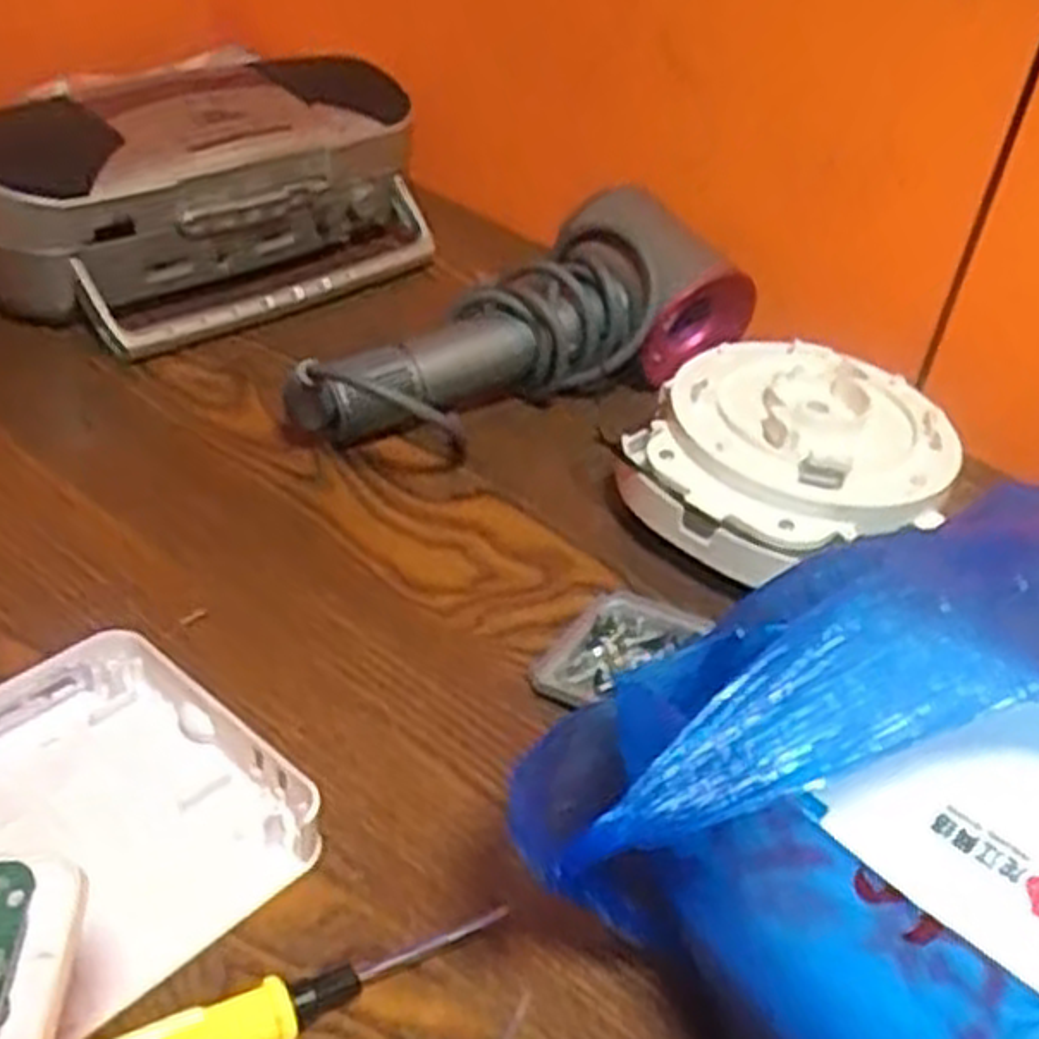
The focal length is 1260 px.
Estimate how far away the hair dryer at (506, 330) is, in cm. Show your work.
Edge pixels: (302, 440), (684, 224)
Actual span ≈ 22.6 cm
Span in the image = √((684 - 302)² + (440 - 224)²) = 439 px
Distance = focal length · actual span / span in the image = 1260 · 22.6 / 439 = 64.9 cm
